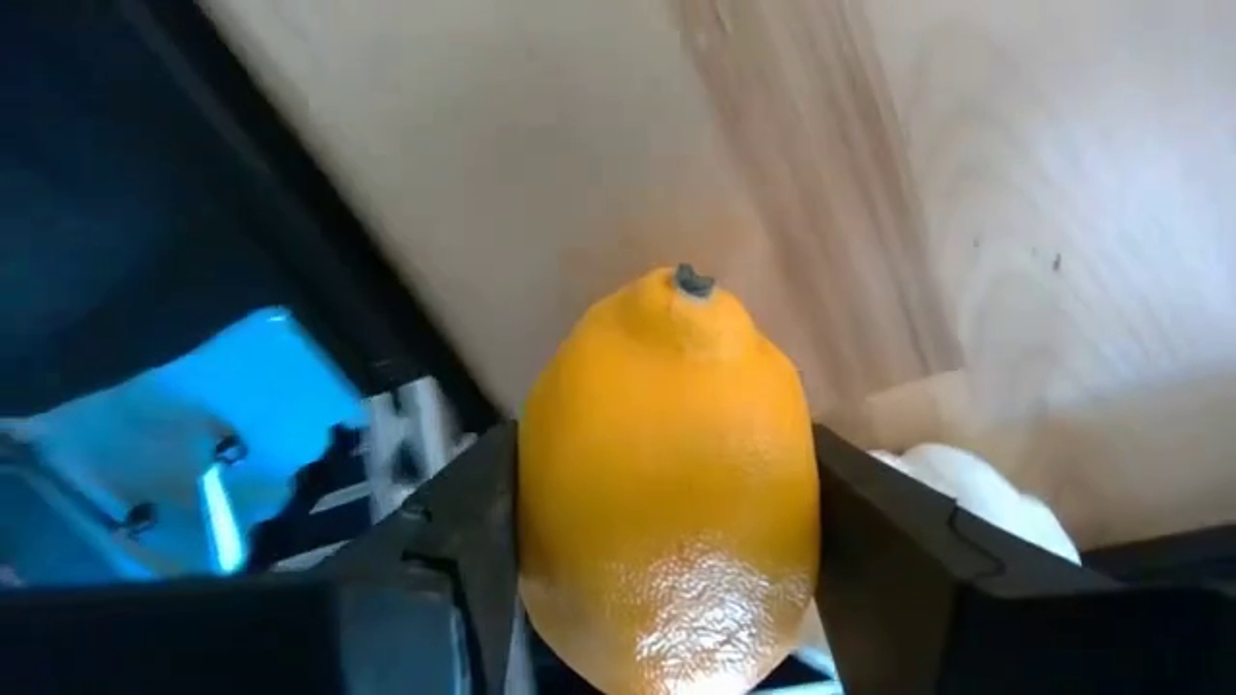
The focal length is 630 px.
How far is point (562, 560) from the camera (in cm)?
8.1
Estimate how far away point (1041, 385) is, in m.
0.115
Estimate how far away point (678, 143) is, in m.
0.101
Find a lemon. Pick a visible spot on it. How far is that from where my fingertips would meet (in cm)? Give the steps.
Where the fingertips would meet: pixel (677, 452), depth ≈ 10.9 cm
Lemon: pixel (669, 481), depth ≈ 7.8 cm
Forward = object depth - fingertip depth = 7.8 - 10.9 = -3.1 cm
Right of the fingertips ≈ -0.4 cm
Down from the fingertips ≈ -0.1 cm
Straight-line distance = √(forward² + right² + down²) = √((-3.1)² + (-0.4)² + (-0.1)²) = 3.1 cm
